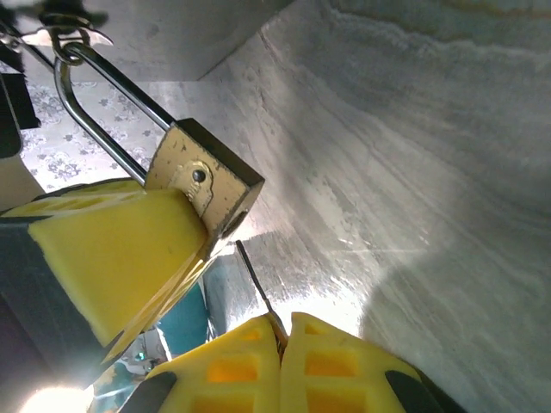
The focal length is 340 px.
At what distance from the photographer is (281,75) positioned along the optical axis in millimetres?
102

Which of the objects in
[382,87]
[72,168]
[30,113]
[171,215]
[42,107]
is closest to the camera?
[382,87]

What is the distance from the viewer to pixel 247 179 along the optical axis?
0.08 metres

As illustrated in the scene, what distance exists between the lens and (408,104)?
5.8 centimetres

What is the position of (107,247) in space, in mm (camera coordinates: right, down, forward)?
(-41, 10, 82)

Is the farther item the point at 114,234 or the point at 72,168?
the point at 72,168

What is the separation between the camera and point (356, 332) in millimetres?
83

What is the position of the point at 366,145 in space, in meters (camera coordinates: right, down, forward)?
(0.019, -0.013, 0.070)

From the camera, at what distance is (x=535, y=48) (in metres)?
0.04

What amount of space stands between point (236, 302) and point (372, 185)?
15.0 centimetres

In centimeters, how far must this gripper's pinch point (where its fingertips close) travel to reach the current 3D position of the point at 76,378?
5.9

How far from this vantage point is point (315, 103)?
86 millimetres

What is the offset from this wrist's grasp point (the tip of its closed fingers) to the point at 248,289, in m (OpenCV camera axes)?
(-0.015, 0.007, 0.077)

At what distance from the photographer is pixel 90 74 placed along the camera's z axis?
0.14 meters

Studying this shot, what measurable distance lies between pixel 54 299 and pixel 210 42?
0.10 metres

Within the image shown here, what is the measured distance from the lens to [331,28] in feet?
0.25

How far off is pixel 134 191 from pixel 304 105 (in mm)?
53

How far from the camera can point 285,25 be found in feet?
0.31

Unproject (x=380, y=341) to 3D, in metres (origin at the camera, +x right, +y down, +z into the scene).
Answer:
(0.023, 0.030, 0.074)

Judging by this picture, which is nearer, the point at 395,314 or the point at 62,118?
the point at 395,314

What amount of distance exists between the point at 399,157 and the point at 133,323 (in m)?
0.08

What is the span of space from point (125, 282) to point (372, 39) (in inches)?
3.04

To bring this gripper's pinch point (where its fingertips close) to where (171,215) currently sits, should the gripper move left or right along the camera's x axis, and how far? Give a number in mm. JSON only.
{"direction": "left", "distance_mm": 27}

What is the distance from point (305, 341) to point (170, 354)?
26.4 centimetres

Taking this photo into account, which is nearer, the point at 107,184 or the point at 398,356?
the point at 398,356

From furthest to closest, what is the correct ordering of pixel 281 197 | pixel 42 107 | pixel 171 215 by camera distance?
pixel 42 107, pixel 281 197, pixel 171 215

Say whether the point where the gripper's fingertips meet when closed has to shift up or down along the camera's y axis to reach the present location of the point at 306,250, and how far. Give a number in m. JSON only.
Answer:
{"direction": "up", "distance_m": 0.022}
